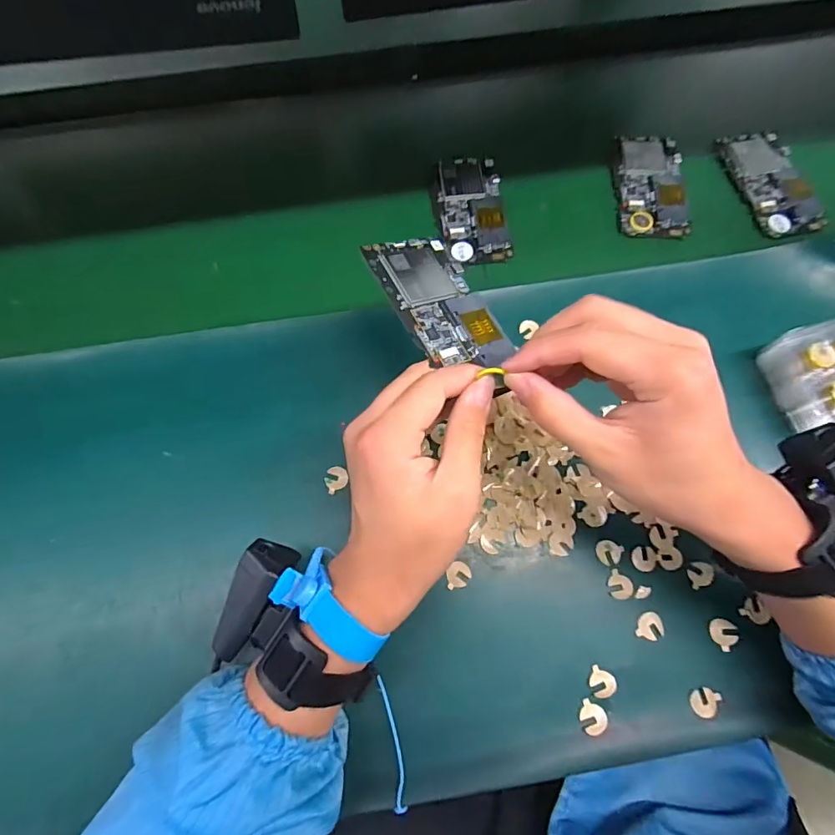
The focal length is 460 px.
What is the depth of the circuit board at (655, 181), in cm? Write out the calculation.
Edge pixels: (650, 136), (650, 237)
Physical size ≈ 9.8 cm
Size in pixels = 237 − 136 = 101 px
Depth = focal length × physical size / size in pixels = 460 × 9.8 / 101 = 44.6 cm
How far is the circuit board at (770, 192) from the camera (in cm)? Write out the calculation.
Edge pixels: (742, 135), (800, 235)
Physical size ≈ 11.4 cm
Size in pixels = √((800 − 742)² + (235 − 135)²) = 116 px
Depth = focal length × physical size / size in pixels = 460 × 11.4 / 116 = 45.2 cm
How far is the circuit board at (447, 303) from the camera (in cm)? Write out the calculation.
Edge pixels: (396, 242), (484, 367)
Physical size ≈ 10.0 cm
Size in pixels = √((484 − 396)² + (367 − 242)²) = 153 px
Depth = focal length × physical size / size in pixels = 460 × 10.0 / 153 = 30.1 cm
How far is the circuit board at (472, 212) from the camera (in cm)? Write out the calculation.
Edge pixels: (460, 158), (480, 265)
Physical size ≈ 10.5 cm
Size in pixels = √((480 − 460)² + (265 − 158)²) = 109 px
Depth = focal length × physical size / size in pixels = 460 × 10.5 / 109 = 44.3 cm
